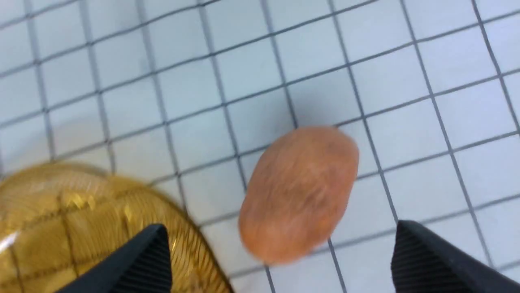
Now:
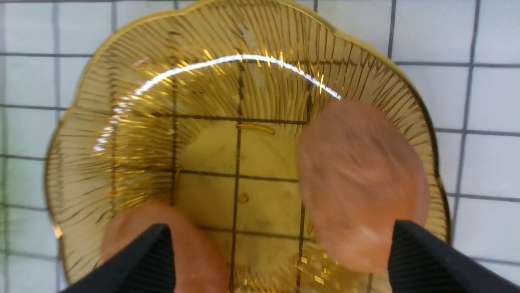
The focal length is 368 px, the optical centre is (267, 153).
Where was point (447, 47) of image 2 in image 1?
[215, 148]
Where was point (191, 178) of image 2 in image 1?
out of view
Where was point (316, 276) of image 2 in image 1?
out of view
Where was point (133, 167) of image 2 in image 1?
out of view
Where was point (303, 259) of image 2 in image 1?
out of view
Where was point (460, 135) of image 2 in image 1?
hidden
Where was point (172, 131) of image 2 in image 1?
out of view
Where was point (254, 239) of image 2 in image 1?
out of view
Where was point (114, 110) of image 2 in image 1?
out of view
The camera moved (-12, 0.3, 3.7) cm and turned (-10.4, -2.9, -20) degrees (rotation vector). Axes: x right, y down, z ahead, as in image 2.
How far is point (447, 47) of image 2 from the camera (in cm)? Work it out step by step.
Same point in image 1: (215, 148)
Lens distortion: small
Without the rotation = (215, 148) rotated by (10.4, 2.9, 20) degrees = (249, 67)
Disparity in x = 249 - 447 = -198 px
Pixels from centre = 249 - 267 = -18 px
Depth = (focal length * move right - pixels from centre * move ahead) / disparity = (368 * (-12) - (-18) * 3.7) / (-198) = (-4416 - (-66.6)) / (-198) = -4349.4 / (-198) = 22.0 cm
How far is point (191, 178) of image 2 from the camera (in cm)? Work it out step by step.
Same point in image 1: out of view, so can't triangulate
Estimated depth ≈ 25.9 cm
